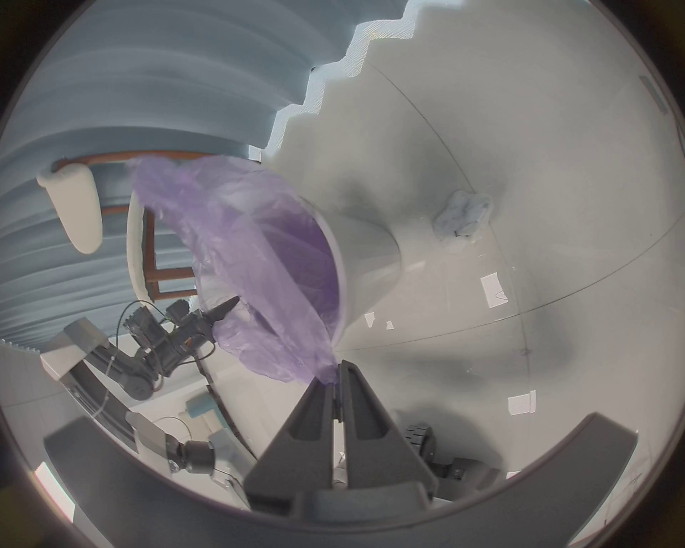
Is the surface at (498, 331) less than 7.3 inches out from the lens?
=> No.
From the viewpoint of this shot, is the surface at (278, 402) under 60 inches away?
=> Yes.
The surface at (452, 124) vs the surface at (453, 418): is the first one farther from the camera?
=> No.
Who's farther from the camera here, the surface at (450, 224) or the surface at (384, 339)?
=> The surface at (384, 339).
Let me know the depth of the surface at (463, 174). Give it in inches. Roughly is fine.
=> 11 inches.
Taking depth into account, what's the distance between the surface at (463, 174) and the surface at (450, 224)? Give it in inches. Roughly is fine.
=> 4 inches.
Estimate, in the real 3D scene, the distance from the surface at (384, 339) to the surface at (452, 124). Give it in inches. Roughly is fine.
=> 19 inches.
